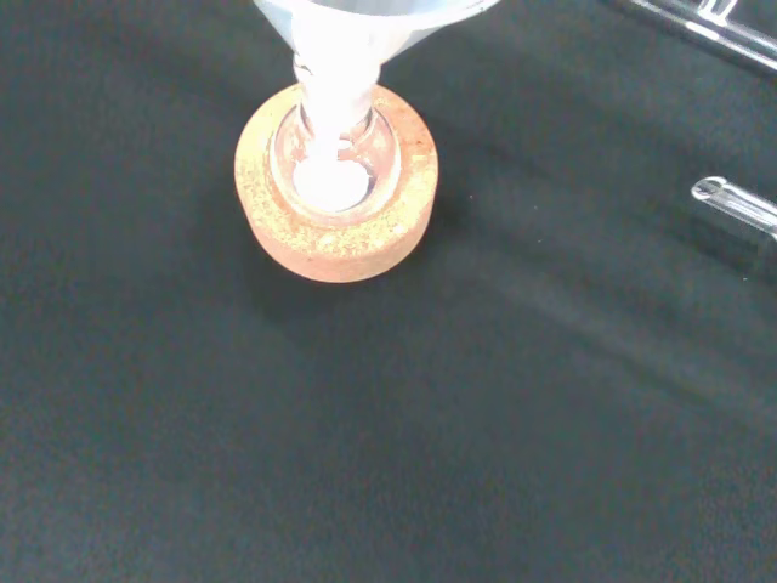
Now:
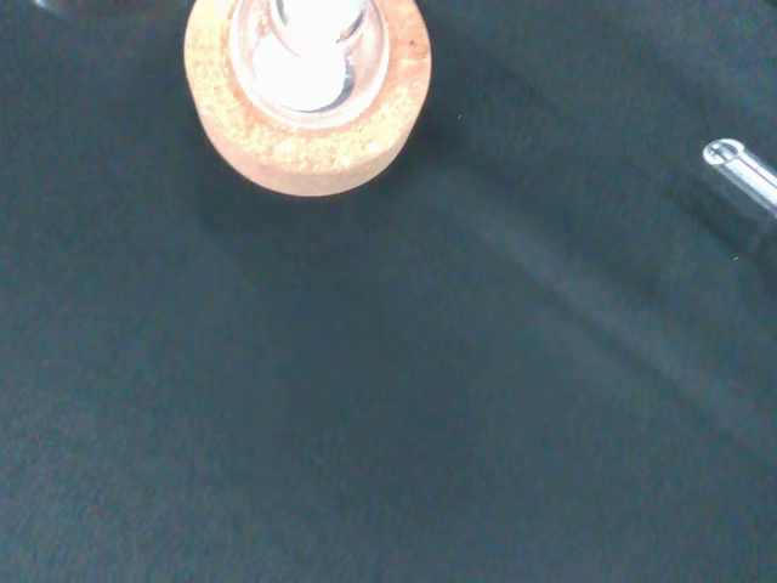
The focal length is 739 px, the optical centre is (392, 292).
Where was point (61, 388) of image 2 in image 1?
[162, 476]
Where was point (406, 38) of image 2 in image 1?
[412, 139]
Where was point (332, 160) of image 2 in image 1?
[366, 245]
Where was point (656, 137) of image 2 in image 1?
[647, 187]
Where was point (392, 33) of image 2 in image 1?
[401, 137]
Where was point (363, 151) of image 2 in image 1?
[391, 233]
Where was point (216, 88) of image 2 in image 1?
[264, 203]
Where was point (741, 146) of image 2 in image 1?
[723, 180]
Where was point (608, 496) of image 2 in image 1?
[669, 513]
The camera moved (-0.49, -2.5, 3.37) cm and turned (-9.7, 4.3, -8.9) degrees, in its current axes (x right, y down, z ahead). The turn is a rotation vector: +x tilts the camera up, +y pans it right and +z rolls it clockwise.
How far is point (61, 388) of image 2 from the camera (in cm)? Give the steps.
Match in image 1: (162, 476)
Lens distortion: small
With the camera's turn undone = (162, 476) rotated by (9.7, -4.3, 8.9) degrees = (89, 309)
Parallax in y = 309 - 388 = -79 px
Pixels from centre = 309 - 292 = 17 px
Depth = (focal length * move down - pixels from centre * move ahead) / parallax = (739 * (-2.5) - 17 * 3.37) / (-79) = (-1847.5 - 57.29) / (-79) = -1904.79 / (-79) = 24.1 cm
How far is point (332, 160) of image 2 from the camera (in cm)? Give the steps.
Match in image 1: (366, 245)
Lens distortion: small
With the camera's turn undone = (366, 245) rotated by (9.7, -4.3, 8.9) degrees = (327, 109)
Parallax in y = 109 - 160 = -51 px
Pixels from centre = 109 - 292 = -183 px
Depth = (focal length * move down - pixels from centre * move ahead) / parallax = (739 * (-2.5) - (-183) * 3.37) / (-51) = (-1847.5 - (-616.71)) / (-51) = -1230.79 / (-51) = 24.1 cm
